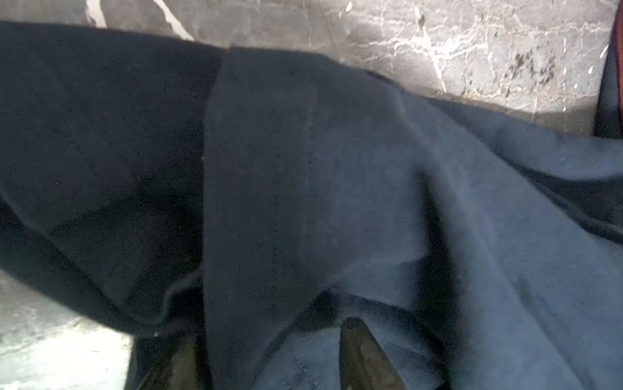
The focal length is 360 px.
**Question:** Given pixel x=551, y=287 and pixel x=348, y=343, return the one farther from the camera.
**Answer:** From the camera's viewpoint, the farther of pixel x=551, y=287 and pixel x=348, y=343 is pixel x=551, y=287.

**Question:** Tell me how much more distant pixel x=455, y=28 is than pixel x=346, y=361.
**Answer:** Pixel x=455, y=28 sits deeper in the scene than pixel x=346, y=361, by 6.1 cm.

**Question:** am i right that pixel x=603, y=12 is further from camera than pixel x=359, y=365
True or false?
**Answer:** True

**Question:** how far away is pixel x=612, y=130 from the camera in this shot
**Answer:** The range from the camera to pixel x=612, y=130 is 20.4 cm.

